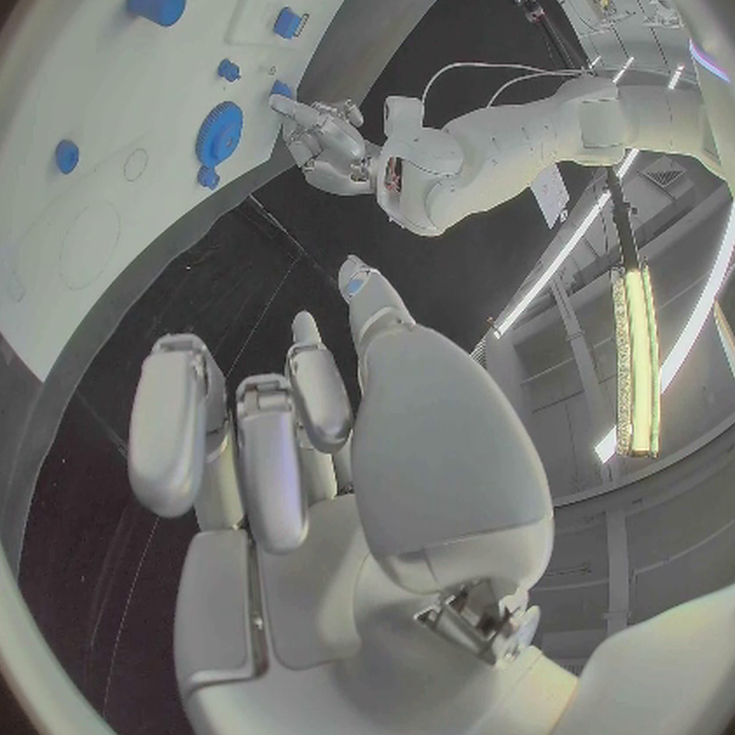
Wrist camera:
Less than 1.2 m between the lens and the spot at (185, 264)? Yes.
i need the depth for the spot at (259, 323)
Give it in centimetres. Around 79.9 cm.
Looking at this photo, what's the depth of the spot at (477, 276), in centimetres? It's roughly 105.5 cm from the lens.
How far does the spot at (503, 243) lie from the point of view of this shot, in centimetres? Roughly 98.8 cm from the viewpoint.
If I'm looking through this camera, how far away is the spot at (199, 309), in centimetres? It's roughly 64.9 cm from the lens.
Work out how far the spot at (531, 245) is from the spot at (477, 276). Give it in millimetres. About 354 mm.
